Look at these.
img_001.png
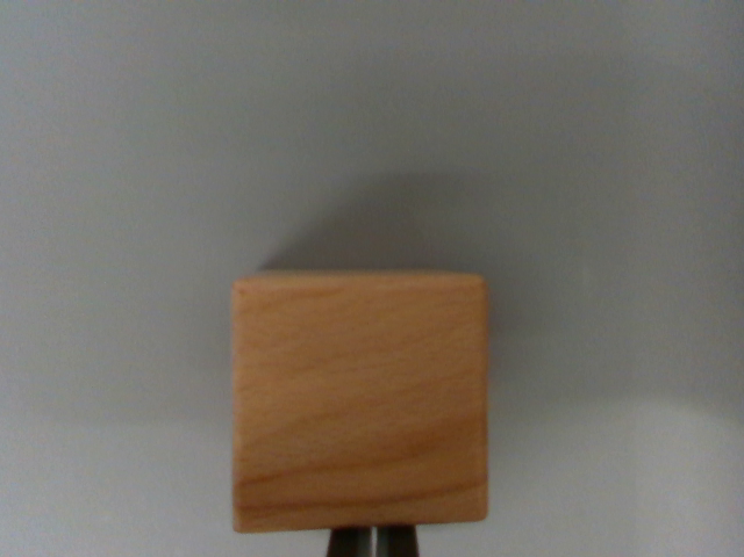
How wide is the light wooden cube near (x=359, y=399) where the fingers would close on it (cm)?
4
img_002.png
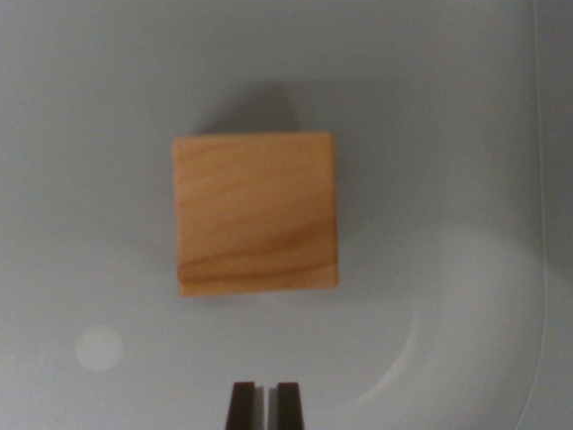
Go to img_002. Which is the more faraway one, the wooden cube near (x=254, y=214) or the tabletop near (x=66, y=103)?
tabletop
